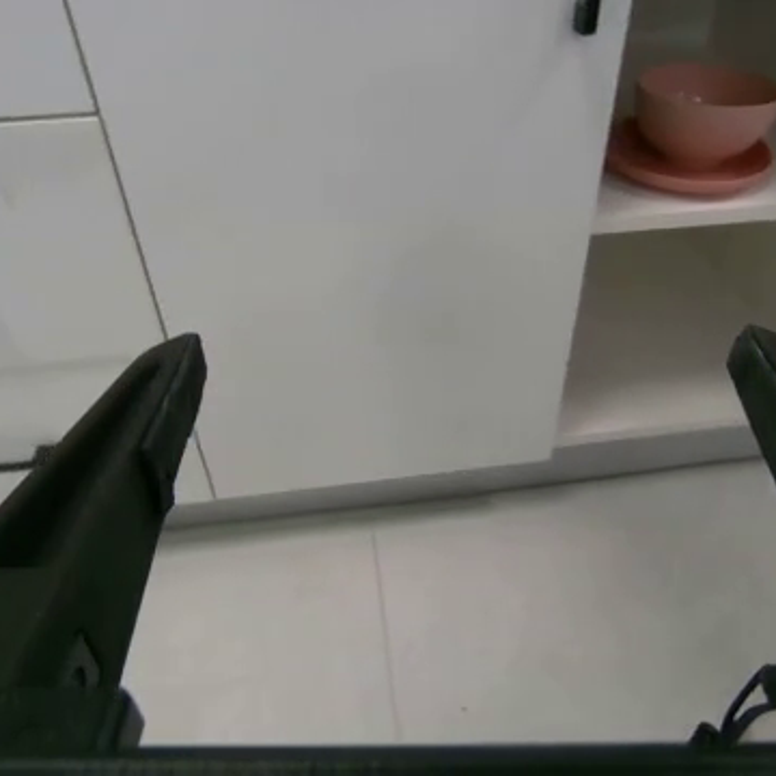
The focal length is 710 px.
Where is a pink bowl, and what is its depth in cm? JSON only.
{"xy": [690, 117], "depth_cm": 67.4}
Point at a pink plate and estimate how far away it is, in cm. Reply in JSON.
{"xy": [636, 162], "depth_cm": 70.4}
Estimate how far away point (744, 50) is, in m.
0.982
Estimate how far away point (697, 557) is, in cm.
86.4
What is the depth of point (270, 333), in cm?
65.4
